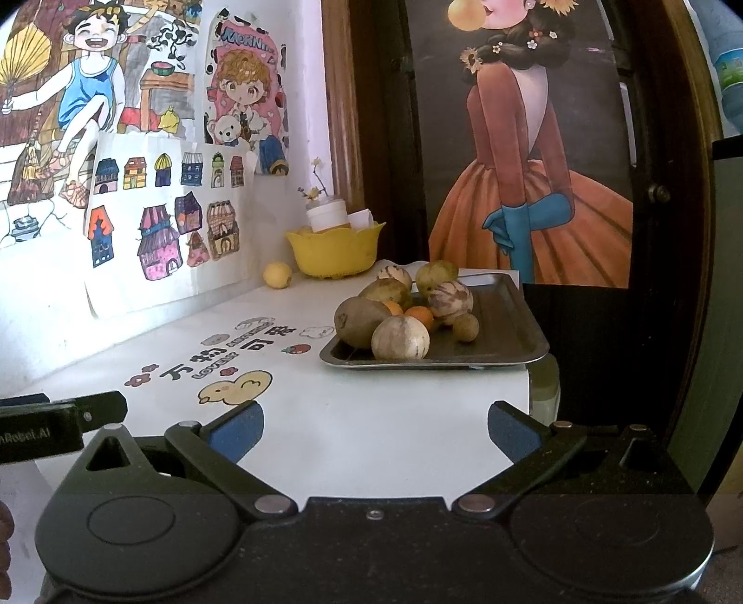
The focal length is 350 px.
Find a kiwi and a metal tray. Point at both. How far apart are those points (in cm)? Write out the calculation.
Kiwi: pixel (357, 315), depth: about 32.6 cm
Metal tray: pixel (511, 338), depth: about 33.0 cm
Offset across the image: about 15.6 cm
Depth offset = 33.0 - 32.6 = 0.4 cm
Straight-line distance = sqrt(offset across the image^2 + depth offset^2) = sqrt(15.6^2 + 0.4^2) = 15.6 cm
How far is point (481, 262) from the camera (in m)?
0.946
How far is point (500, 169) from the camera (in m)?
0.836
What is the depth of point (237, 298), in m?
0.610
